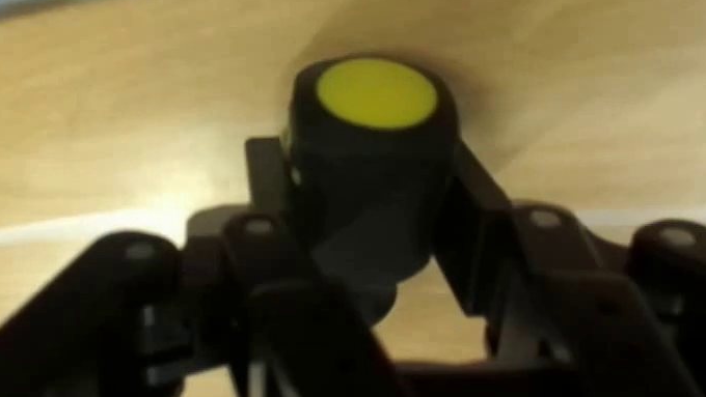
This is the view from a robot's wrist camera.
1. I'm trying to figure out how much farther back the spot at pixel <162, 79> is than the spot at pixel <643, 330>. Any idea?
Roughly 104 mm.
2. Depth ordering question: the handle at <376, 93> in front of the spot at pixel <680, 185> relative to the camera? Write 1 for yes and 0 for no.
1
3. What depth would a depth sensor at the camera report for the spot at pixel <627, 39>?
Roughly 191 mm.
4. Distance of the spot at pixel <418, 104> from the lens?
Roughly 160 mm.
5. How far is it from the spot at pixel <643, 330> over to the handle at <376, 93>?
Roughly 79 mm.
